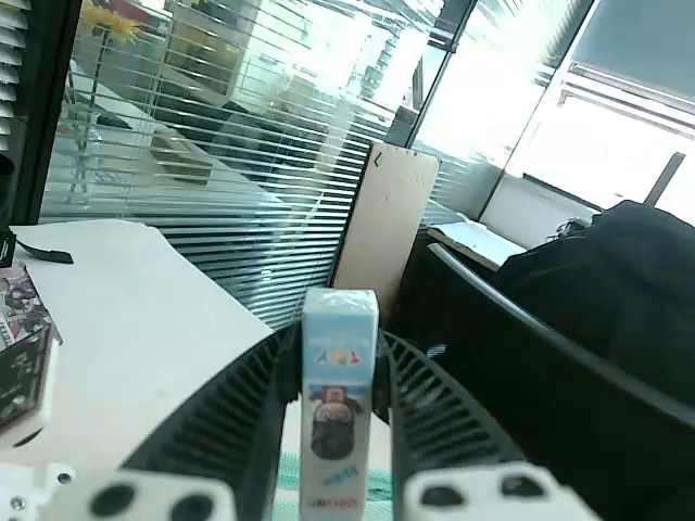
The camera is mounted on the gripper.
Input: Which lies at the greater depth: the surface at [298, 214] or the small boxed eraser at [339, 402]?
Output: surface at [298, 214]
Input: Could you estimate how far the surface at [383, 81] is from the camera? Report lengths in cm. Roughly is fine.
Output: 120
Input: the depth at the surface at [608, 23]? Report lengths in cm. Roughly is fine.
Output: 183
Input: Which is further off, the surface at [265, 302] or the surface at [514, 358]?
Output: surface at [265, 302]
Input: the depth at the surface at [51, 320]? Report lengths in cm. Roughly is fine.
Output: 51
